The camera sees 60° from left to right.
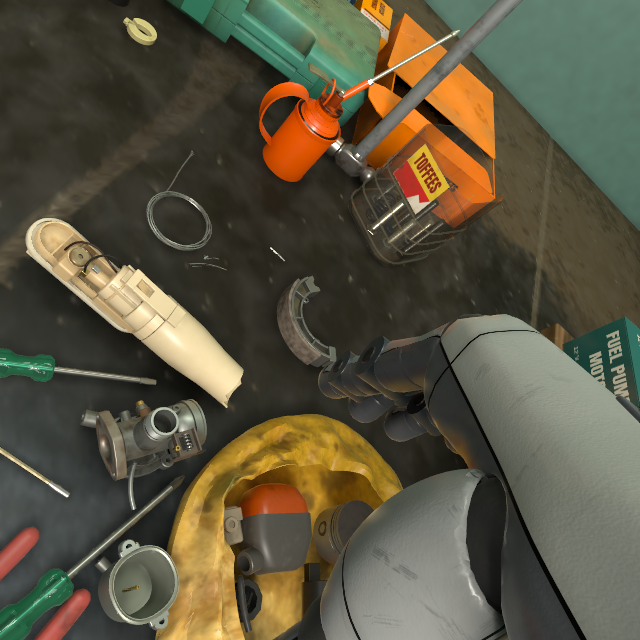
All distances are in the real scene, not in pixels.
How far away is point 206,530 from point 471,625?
35.0cm

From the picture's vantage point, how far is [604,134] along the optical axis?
133.0cm

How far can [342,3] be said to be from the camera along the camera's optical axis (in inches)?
32.86

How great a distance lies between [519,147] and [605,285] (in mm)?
350

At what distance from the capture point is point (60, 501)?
0.395 metres

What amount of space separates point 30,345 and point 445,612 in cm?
41.8

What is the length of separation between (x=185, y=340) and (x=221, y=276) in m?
0.132

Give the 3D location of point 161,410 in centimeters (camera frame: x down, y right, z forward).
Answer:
(6.4, -11.1, 38.9)

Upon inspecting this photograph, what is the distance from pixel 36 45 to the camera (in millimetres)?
559

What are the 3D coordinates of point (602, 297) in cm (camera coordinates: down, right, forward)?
(-4.6, 57.4, 112.5)

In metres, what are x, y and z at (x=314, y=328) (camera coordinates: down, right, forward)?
(0.009, -0.006, 0.615)

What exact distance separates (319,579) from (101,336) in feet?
0.914

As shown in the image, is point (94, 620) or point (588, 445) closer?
point (588, 445)

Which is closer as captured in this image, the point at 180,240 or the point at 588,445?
the point at 588,445

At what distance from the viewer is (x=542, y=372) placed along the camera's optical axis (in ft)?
0.354

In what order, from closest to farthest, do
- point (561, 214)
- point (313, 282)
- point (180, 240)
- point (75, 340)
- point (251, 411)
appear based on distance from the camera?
point (75, 340) < point (251, 411) < point (180, 240) < point (313, 282) < point (561, 214)

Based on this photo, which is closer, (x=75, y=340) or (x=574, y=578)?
(x=574, y=578)

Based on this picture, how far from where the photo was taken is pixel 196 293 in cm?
54.2

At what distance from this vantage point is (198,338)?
0.460m

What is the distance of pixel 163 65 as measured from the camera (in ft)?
2.153

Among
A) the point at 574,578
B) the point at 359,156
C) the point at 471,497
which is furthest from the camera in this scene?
the point at 359,156

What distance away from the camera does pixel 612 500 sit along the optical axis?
75 mm
